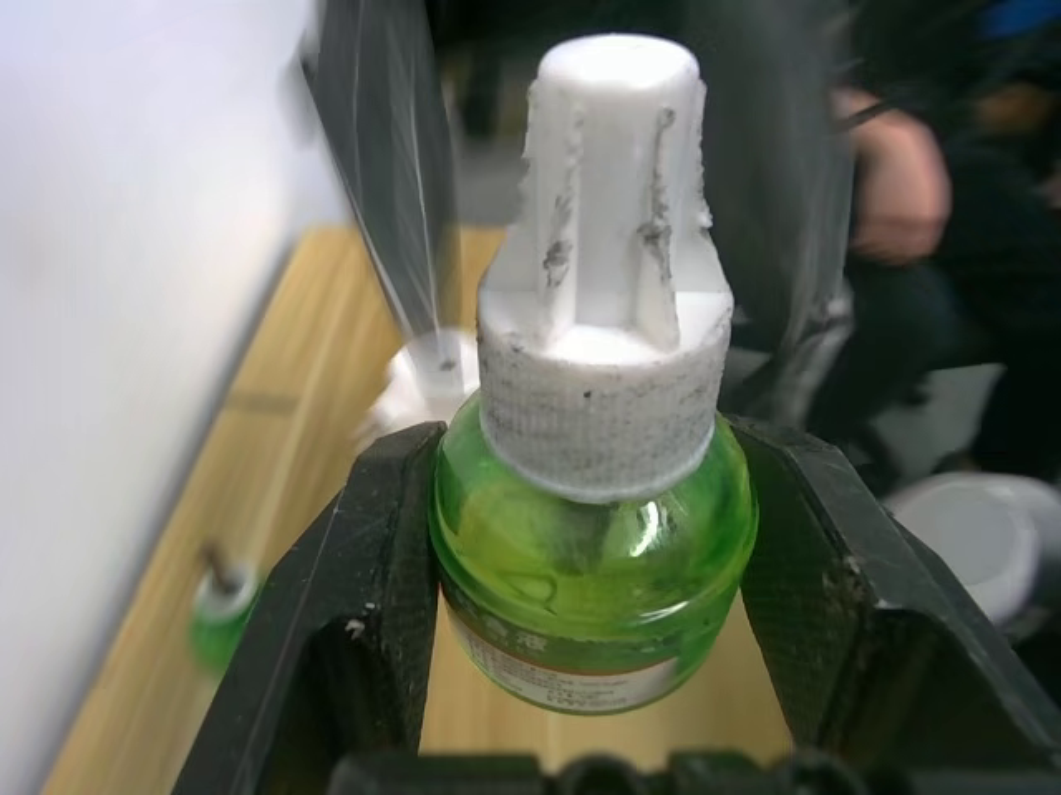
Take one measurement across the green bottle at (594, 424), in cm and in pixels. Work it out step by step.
Actual span ≈ 7.1 cm
Edge pixels: (594, 37), (594, 713)
Span in the image = 713 - 37 = 676 px
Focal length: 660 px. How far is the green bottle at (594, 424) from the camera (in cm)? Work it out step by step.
Depth = focal length · actual span / span in the image = 660 · 7.1 / 676 = 6.9 cm
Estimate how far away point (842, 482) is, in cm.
7.0
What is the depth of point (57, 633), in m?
0.271
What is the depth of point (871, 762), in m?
0.065
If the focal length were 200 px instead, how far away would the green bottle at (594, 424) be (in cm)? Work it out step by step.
Depth = focal length · actual span / span in the image = 200 · 7.1 / 676 = 2.1 cm
